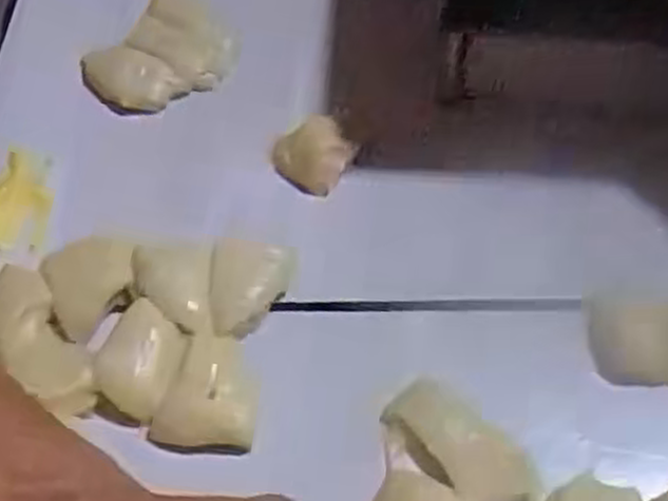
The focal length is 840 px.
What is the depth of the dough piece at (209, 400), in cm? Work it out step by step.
Opposite edges: (202, 334), (202, 451)
Physical size ≈ 4.8 cm
Apparent size = 451 − 334 = 117 px
Distance = focal length × physical size ÷ apparent size = 840 × 4.8 ÷ 117 = 34.5 cm
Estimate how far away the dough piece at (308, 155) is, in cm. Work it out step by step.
Opposite edges: (336, 121), (289, 183)
Physical size ≈ 3.9 cm
Apparent size = √((336 − 289)² + (183 − 121)²) = 78 px
Distance = focal length × physical size ÷ apparent size = 840 × 3.9 ÷ 78 = 42.0 cm
